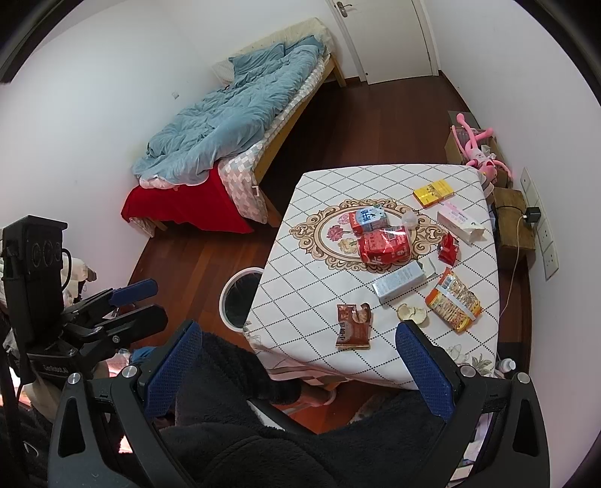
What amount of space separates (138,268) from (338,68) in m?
2.94

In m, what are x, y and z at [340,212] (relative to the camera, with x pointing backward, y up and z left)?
(-0.607, 0.114, -0.112)

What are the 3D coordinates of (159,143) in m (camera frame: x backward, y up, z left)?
(-1.507, 0.931, 1.160)

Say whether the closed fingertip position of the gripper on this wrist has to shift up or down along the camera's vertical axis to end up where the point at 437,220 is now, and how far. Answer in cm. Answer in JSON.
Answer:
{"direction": "up", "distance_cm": 11.7}

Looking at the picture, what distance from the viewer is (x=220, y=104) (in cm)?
176.1

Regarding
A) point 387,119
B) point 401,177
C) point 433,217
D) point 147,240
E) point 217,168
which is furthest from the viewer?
point 147,240

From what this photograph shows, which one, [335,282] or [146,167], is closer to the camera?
[335,282]

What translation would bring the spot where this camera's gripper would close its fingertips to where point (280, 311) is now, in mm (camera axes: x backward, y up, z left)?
(-403, -95, 45)

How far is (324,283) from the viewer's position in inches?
20.55

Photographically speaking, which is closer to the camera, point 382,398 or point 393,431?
point 393,431

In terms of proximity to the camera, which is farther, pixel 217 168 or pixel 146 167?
pixel 146 167

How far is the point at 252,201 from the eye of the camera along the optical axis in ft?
3.37

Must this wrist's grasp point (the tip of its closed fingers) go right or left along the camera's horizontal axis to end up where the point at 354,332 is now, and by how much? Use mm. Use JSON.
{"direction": "right", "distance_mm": 106}

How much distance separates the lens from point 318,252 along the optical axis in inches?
22.47

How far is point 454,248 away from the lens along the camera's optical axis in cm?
39.4

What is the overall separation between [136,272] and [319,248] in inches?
79.47

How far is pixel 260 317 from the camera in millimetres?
546

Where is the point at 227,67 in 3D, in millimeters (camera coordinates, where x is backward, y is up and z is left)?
(-2105, 2379, 906)

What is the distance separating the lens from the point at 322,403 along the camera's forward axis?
712 mm

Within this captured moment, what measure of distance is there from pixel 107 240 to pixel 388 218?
7.062 feet

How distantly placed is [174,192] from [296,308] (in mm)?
1109

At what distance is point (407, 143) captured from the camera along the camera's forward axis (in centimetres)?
125.3

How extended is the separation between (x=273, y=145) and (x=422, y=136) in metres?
0.98

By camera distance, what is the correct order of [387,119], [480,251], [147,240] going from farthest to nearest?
[147,240] → [387,119] → [480,251]

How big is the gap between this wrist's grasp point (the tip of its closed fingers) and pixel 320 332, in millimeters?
363

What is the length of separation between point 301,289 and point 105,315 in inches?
16.79

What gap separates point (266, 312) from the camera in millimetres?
546
